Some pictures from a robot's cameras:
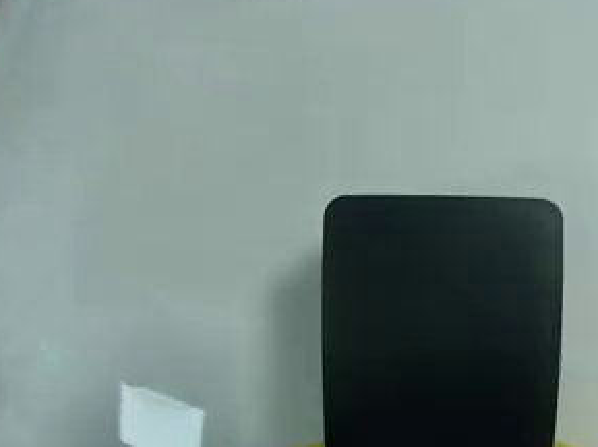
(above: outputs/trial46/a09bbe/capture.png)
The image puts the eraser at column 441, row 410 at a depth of 8.3 cm.
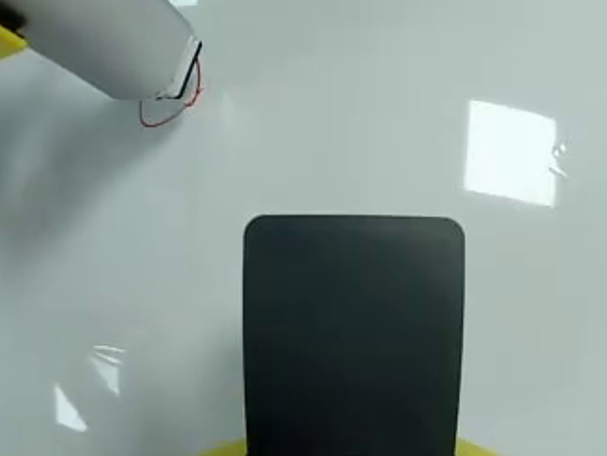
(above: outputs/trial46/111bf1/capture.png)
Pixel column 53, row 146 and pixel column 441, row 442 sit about 29.0 cm from each other.
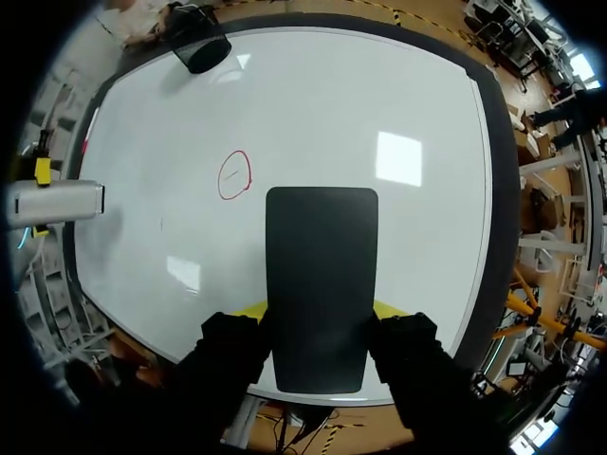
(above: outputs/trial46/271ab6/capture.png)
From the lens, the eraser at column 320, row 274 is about 8.5 cm away.
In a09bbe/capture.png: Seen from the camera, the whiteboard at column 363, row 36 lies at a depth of 17.6 cm.
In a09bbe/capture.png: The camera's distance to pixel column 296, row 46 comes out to 18.5 cm.
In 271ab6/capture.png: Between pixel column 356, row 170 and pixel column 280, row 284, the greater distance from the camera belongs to pixel column 356, row 170.
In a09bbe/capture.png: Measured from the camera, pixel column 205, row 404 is 16.9 cm away.
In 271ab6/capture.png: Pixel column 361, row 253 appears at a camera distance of 8.5 cm.
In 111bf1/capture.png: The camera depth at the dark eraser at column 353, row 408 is 8.1 cm.
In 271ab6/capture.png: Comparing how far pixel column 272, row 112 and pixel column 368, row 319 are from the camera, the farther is pixel column 272, row 112.
